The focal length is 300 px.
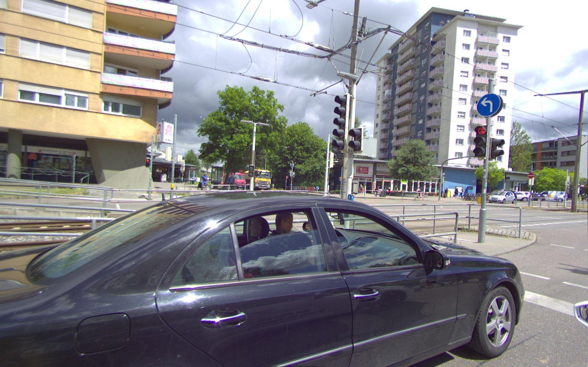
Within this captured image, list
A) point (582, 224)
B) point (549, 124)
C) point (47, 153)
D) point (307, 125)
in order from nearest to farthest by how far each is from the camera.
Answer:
point (582, 224) < point (47, 153) < point (549, 124) < point (307, 125)

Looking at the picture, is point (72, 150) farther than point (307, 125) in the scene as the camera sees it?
No

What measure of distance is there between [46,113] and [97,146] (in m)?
3.63

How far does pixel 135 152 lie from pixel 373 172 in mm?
44175

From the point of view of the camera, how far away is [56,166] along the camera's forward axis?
25.9 m

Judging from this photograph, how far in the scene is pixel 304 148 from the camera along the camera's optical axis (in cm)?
6341

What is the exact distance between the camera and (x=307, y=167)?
59.6m

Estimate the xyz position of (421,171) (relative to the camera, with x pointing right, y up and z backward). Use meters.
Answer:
(19.78, 2.20, -47.54)

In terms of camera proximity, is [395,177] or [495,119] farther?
[495,119]

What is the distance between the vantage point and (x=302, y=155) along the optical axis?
203 feet

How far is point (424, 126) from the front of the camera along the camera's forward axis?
231ft

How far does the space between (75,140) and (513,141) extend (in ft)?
307

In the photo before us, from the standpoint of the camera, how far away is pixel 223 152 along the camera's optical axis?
1172 inches

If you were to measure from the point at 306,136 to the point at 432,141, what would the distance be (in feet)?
95.9

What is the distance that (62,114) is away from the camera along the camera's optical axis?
20.8 meters

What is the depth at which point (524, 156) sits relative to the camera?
79.9m

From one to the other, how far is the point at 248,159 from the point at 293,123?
5152 centimetres

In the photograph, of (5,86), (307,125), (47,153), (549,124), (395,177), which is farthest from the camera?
(307,125)

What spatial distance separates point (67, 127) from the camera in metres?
20.9

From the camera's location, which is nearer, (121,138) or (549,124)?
(121,138)

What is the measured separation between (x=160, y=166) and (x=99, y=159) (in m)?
32.3

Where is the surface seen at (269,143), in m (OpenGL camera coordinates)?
(-3.07, 4.62, -34.15)

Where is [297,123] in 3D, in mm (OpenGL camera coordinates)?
(264, 13160, -66565)
